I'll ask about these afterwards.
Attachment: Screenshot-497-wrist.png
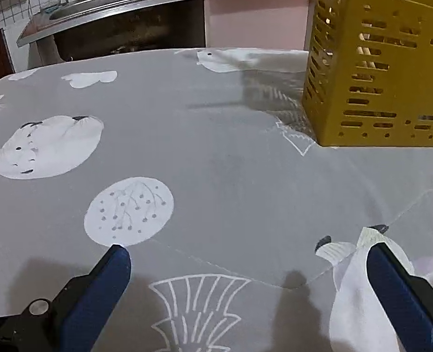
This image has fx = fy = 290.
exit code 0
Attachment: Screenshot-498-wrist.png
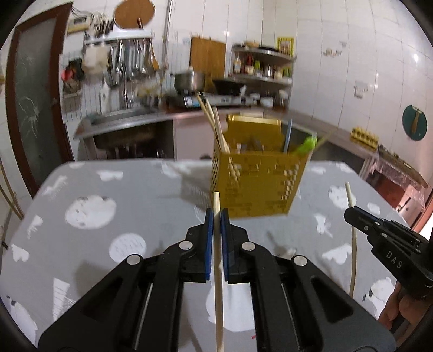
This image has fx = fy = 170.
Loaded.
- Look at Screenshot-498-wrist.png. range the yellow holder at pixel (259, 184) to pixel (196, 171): 187mm.
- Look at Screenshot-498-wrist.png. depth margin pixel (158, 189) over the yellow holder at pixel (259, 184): 74mm.
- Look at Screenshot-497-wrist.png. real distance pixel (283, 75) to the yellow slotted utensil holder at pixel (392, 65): 150mm.
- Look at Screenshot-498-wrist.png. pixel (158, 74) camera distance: 1226mm.
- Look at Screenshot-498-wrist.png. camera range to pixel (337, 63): 1122mm.
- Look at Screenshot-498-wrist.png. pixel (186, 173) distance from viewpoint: 396mm.
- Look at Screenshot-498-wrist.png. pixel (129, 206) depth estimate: 287mm.
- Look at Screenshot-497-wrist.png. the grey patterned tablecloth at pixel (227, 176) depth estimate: 203mm.
